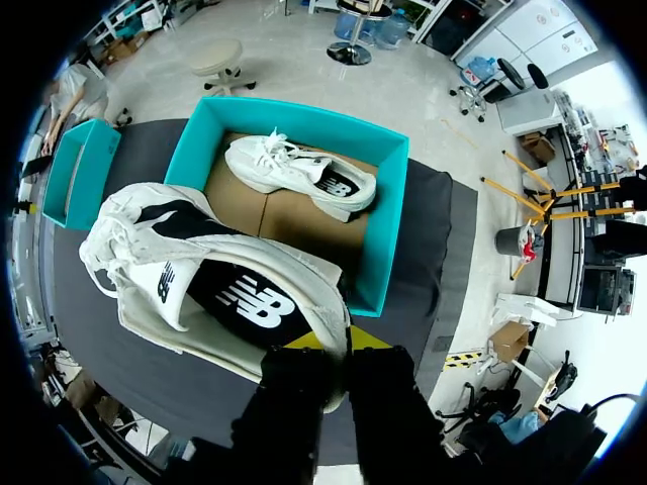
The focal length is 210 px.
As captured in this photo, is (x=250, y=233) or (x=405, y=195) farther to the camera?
(x=405, y=195)

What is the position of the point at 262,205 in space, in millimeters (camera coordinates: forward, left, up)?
(393, 152, 85)

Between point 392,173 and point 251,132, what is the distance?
30.0cm

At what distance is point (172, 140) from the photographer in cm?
34.5

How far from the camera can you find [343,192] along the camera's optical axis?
0.378 metres

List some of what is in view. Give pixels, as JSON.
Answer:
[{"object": "white sneaker", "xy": [203, 282]}]

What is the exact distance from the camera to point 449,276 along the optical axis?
483 millimetres

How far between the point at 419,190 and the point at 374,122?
1082 millimetres

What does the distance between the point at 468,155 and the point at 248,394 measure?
6.564 ft

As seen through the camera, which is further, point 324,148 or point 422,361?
point 422,361

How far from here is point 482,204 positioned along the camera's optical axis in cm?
142.8

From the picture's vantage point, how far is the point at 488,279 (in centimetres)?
145.0

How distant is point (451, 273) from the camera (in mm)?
485

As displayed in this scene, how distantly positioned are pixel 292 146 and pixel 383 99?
140.9 centimetres

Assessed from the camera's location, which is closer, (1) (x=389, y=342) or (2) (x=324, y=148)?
(2) (x=324, y=148)

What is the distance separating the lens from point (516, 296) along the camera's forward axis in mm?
1300

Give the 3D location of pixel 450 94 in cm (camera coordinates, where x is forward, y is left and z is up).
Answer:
(140.0, -104.0, 145.0)

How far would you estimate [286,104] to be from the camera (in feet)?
0.879
